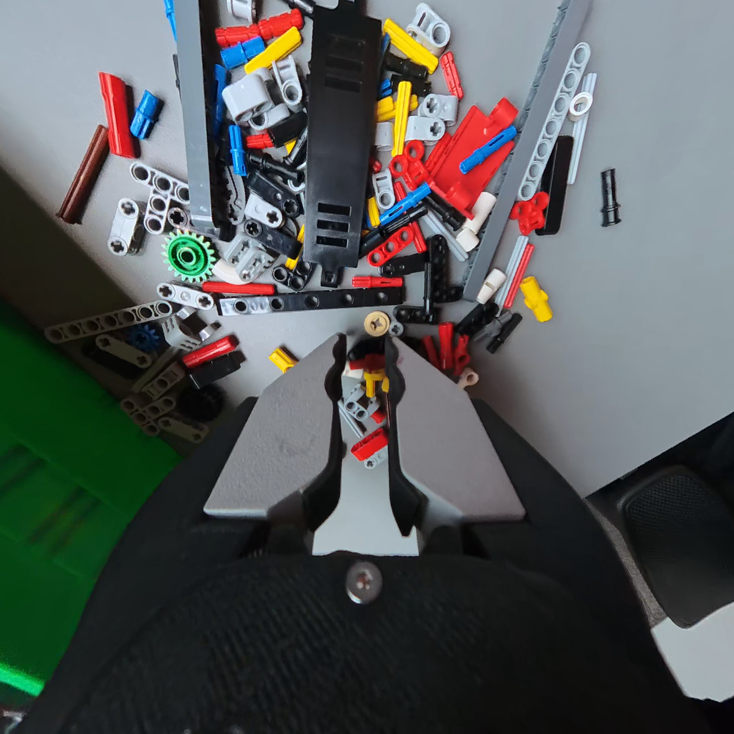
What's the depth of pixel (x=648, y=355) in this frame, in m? 0.184 metres
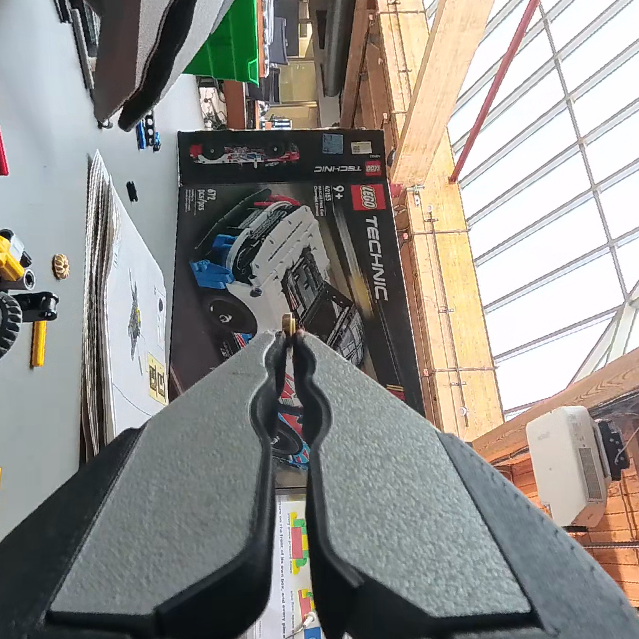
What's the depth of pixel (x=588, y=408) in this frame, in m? 3.488 metres
